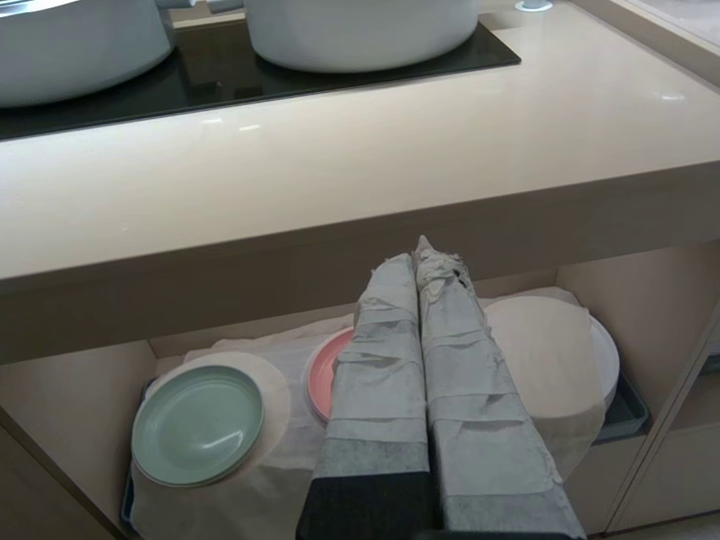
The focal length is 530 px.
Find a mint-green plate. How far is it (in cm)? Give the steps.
Position in the image: (201, 417)
Endpoints: (134, 425), (261, 425)
Size in pixels = 261 - 134 = 127 px
Actual size ≈ 18.5 cm
Depth = focal length × actual size / size in pixels = 530 × 18.5 / 127 = 77.2 cm
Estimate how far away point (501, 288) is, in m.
0.95
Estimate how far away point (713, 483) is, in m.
0.95
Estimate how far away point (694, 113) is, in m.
0.50
